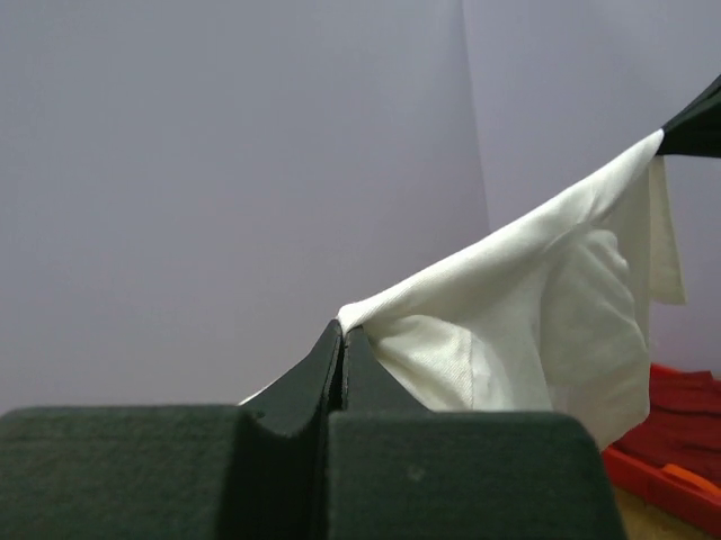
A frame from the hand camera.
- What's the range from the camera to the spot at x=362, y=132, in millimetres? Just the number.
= 886
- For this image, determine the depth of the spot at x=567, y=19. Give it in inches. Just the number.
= 32.8
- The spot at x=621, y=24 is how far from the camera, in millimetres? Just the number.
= 766
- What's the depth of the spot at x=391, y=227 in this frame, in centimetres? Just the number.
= 96.0
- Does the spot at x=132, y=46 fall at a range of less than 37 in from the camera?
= yes
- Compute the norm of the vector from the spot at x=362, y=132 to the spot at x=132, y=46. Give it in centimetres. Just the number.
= 41.9
